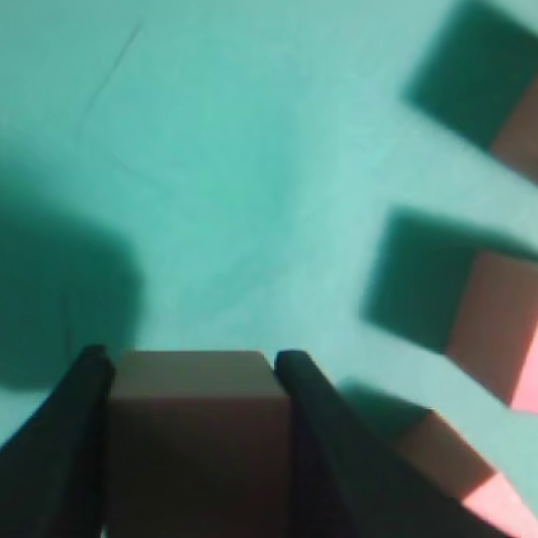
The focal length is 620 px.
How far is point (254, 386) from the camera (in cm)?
10.4
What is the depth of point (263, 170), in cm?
15.5
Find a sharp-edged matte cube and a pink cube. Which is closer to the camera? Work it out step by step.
Sharp-edged matte cube: at (199, 467), depth ≈ 9.8 cm
Pink cube: at (528, 328), depth ≈ 13.9 cm
Compare the depths: 9.8 < 13.9
Closer to the camera: sharp-edged matte cube
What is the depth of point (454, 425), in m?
0.171
